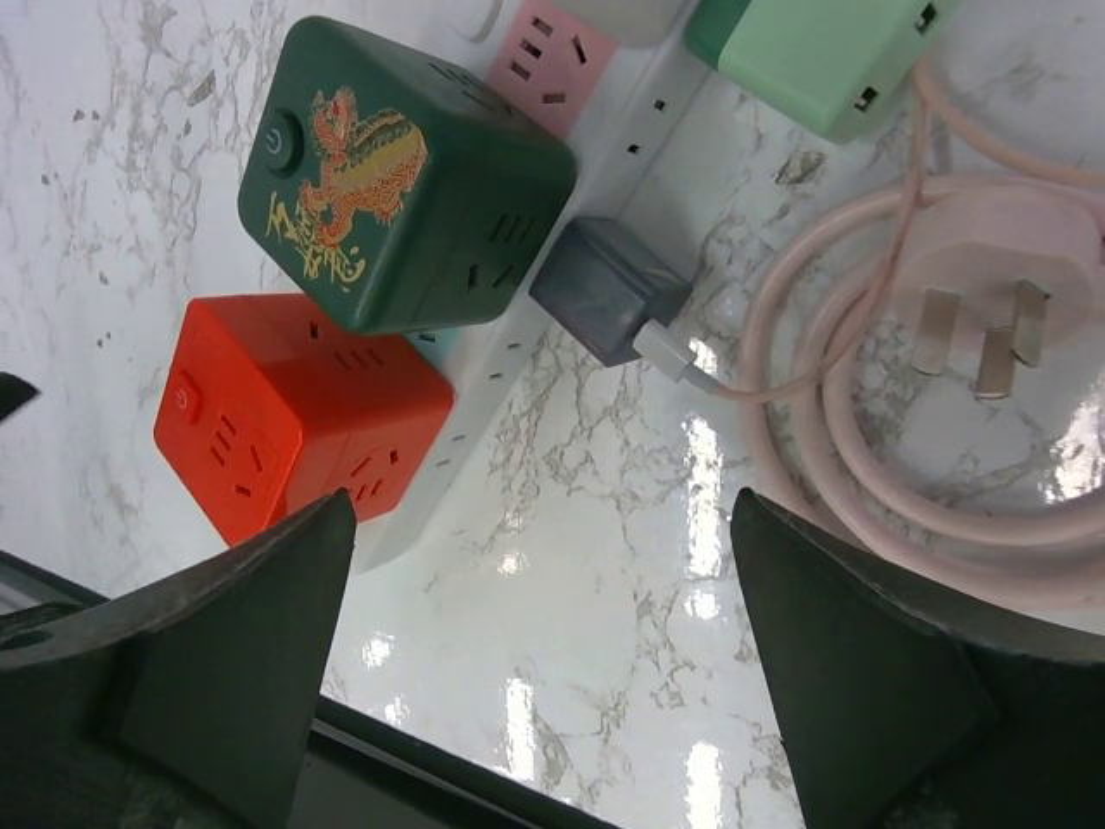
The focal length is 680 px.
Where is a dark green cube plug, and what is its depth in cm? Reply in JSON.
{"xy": [404, 194], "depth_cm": 14.1}
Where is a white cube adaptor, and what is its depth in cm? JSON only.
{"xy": [639, 25], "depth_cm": 16.1}
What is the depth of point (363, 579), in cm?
31.0
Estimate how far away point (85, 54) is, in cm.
36.7
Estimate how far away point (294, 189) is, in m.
0.158
